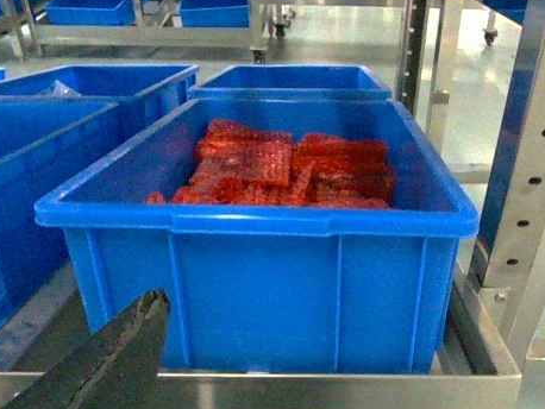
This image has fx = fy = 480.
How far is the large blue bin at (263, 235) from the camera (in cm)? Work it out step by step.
True size ≈ 31.2 cm
Edges: (64, 232), (459, 238)
Size in pixels = sqrt((459 - 64)^2 + (238 - 232)^2) = 395 px
Depth = focal length * true size / size in pixels = 480 * 31.2 / 395 = 37.9 cm
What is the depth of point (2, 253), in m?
0.490
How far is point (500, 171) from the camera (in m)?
0.476
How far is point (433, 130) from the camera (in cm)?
107.2
